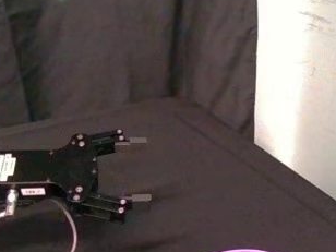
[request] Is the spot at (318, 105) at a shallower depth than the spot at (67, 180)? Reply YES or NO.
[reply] NO
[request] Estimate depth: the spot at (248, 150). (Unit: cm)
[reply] The spot at (248, 150) sits about 70.1 cm away.
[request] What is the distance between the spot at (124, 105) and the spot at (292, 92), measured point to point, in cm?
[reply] Just about 42.9 cm.
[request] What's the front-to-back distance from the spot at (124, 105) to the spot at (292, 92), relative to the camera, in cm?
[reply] Just about 15.6 cm.
